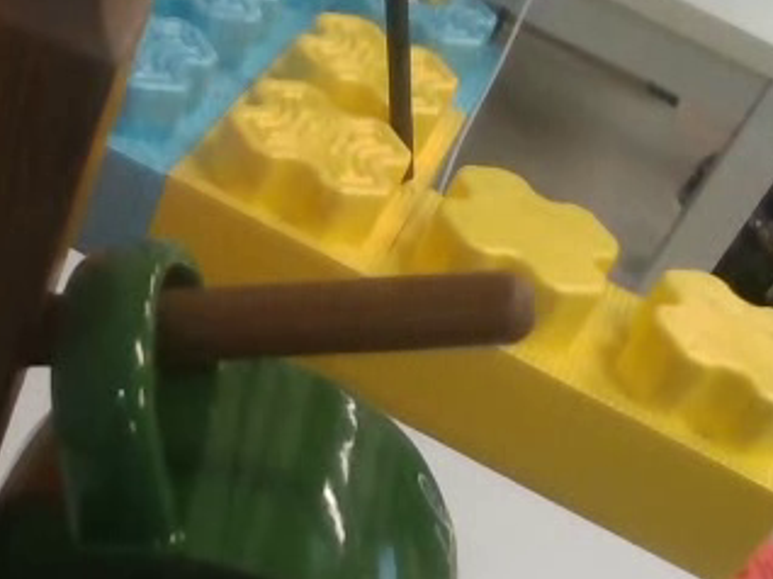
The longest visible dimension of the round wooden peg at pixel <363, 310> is 4.0cm.
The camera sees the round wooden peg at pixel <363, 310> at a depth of 15.6cm.
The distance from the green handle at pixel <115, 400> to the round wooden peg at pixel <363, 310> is 2.8cm.
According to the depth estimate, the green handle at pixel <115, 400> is 15.5cm from the camera.
